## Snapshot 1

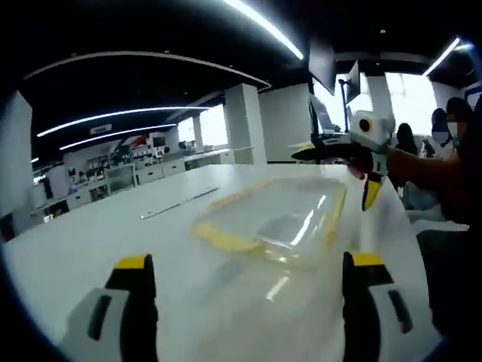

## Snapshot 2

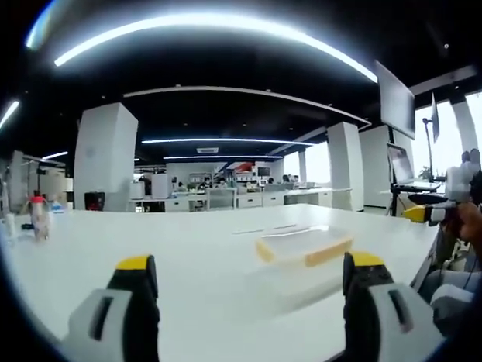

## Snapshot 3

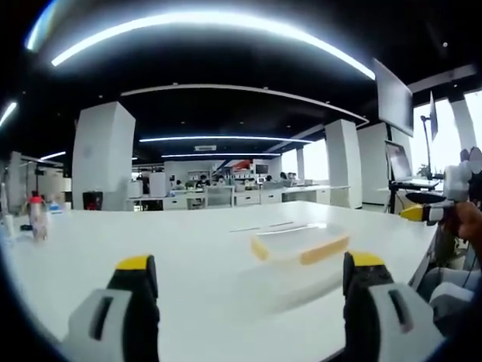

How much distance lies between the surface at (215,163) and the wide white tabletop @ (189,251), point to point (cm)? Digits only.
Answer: 550.8
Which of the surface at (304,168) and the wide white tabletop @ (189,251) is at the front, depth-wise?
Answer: wide white tabletop @ (189,251)
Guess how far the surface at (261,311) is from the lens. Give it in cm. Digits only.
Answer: 18.4
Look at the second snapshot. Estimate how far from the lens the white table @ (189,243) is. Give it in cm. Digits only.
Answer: 51.5
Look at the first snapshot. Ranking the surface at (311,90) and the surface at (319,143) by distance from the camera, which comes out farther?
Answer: surface at (311,90)
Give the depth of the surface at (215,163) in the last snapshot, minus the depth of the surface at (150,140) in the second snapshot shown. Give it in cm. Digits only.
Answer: 108.7
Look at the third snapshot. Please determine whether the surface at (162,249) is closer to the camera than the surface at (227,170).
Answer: yes
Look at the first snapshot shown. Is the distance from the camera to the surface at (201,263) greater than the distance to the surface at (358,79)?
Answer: no
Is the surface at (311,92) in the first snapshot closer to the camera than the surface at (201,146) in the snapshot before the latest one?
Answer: yes
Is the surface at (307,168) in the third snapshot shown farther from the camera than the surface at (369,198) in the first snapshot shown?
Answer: yes
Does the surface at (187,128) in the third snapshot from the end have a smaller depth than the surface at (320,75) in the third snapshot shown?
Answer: no
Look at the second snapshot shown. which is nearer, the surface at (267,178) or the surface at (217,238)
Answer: surface at (217,238)
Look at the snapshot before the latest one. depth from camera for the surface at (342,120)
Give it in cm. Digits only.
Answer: 401.5
